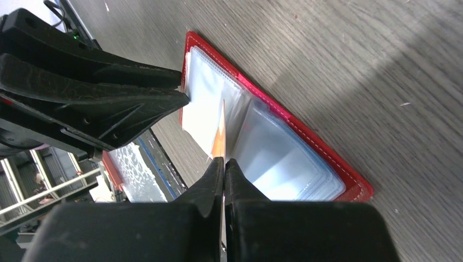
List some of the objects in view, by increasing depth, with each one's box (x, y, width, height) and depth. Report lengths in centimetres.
red wallet: [181, 31, 192, 170], 11.9 cm
metal rack: [0, 147, 101, 88], 325.3 cm

